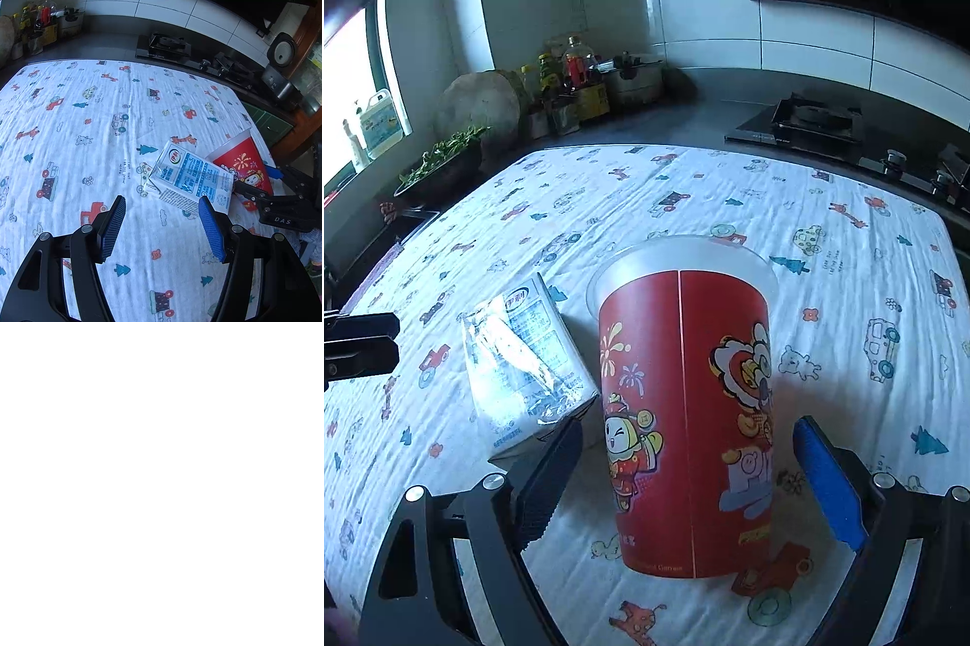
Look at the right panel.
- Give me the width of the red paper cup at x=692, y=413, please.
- Looks like 61 millimeters.
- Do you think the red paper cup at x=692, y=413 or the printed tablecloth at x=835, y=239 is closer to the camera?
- The red paper cup, by the look of it.
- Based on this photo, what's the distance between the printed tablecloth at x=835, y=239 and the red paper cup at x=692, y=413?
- I'd say 234 millimeters.
